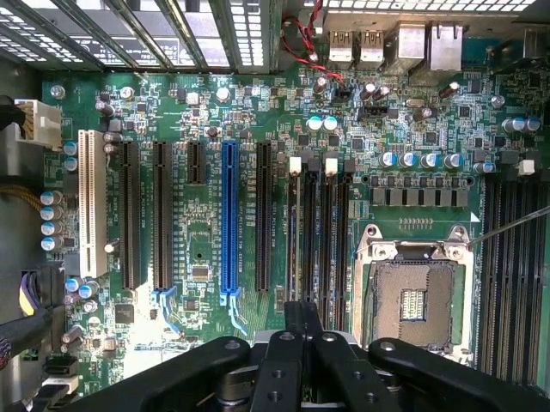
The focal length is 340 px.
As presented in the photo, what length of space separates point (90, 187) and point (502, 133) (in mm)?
251

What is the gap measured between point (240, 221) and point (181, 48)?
0.10 m

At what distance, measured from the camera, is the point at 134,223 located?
0.665 ft

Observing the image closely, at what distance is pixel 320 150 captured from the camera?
0.21m

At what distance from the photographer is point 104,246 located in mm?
204

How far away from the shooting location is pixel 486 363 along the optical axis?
0.22 meters

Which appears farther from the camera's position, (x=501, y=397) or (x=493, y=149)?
(x=493, y=149)

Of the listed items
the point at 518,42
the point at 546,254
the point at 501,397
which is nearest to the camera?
the point at 501,397

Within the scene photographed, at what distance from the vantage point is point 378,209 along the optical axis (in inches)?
8.30

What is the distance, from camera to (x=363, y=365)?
0.288ft

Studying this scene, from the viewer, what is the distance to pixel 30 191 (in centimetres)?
19.9

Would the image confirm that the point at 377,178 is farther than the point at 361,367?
Yes

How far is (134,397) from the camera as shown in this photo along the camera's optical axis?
0.243 feet

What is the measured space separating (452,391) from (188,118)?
18.7cm

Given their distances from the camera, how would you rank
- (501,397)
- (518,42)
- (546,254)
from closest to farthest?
(501,397) → (518,42) → (546,254)

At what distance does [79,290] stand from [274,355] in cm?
15.9

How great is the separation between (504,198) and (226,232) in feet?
0.57

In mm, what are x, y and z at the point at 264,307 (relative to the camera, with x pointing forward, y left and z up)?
(213, 6, -62)

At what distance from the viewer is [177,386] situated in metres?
0.08

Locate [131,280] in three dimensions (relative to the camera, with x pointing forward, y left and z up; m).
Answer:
(0.201, 0.085, -0.042)

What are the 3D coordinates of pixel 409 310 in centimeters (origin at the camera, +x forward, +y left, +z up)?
(21.3, -8.6, -6.4)

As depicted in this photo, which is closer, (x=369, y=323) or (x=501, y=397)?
(x=501, y=397)

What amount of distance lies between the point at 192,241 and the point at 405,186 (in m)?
0.14
